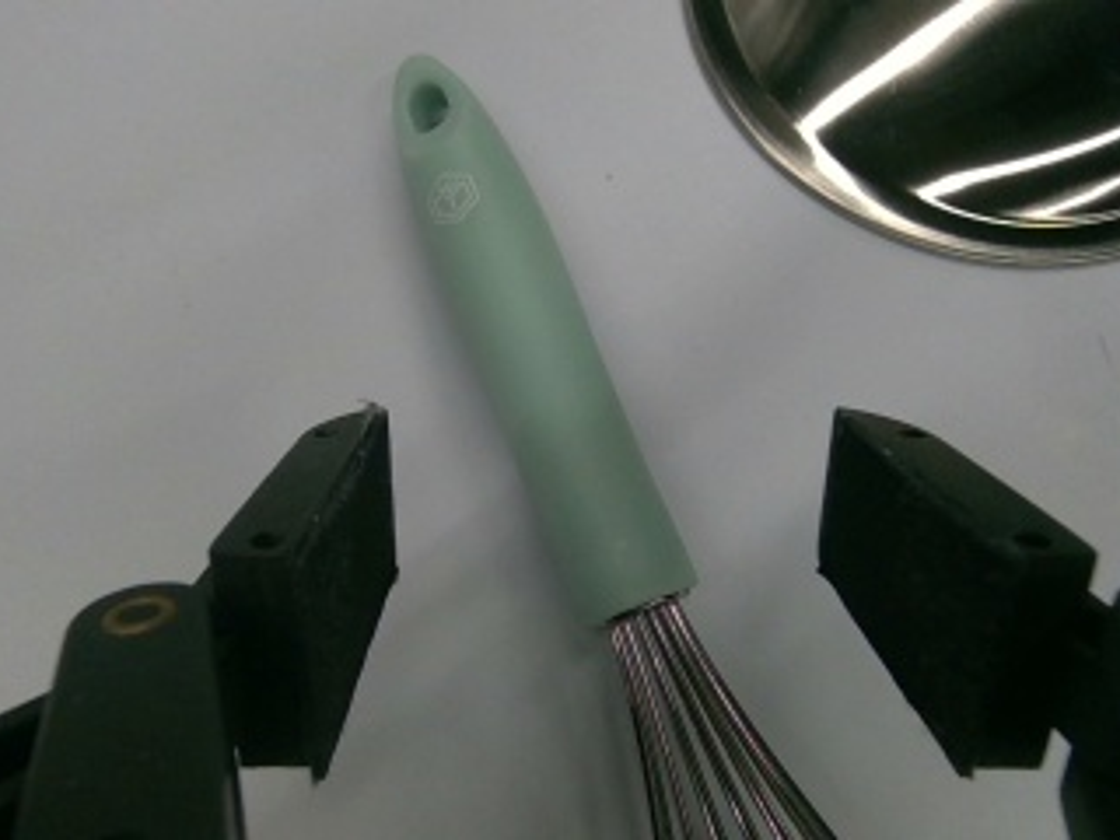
With x increasing toward the image's left edge, which of the mint-green handle or the whisk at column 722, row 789 has the larger x?
Answer:
the mint-green handle
If a loop walks image rows from top to bottom, which of the mint-green handle or the whisk does it hit first?
Answer:
the mint-green handle
To touch the mint-green handle and then the whisk, should the gripper travel to the right or left?
Answer:
right
Tearing strips off a print of this image starting at its top, which of the mint-green handle or the whisk is torn away first?
Answer:
the mint-green handle
